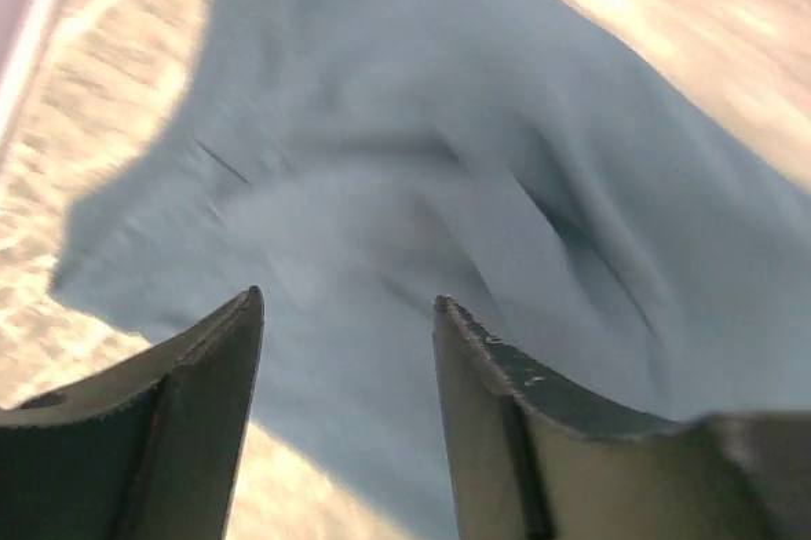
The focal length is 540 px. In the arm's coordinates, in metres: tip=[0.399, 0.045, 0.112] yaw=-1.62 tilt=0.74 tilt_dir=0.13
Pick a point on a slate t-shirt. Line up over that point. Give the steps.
Slate t-shirt: pixel (481, 156)
Going straight down, the gripper lands at: (392, 248)
Offset right in the picture ~ 0.038 m
Offset up in the picture ~ 0.042 m
Picture right, in the arm's axes = (cos(yaw), sin(yaw)) = (cos(-1.62), sin(-1.62)) = (-0.049, -0.999)
Picture up, in the arm's axes = (-sin(yaw), cos(yaw)) = (0.999, -0.049)
Move = offset right * picture right + offset up * picture up = 0.038 * (-0.049, -0.999) + 0.042 * (0.999, -0.049) = (0.040, -0.040) m
Goal = tip + move = (0.399, 0.045) + (0.040, -0.040) = (0.439, 0.005) m
Length of the move = sqrt(0.040**2 + (-0.040)**2) = 0.057 m
Lined up before the move (within 0.02 m)? 0.057 >= 0.02, so no
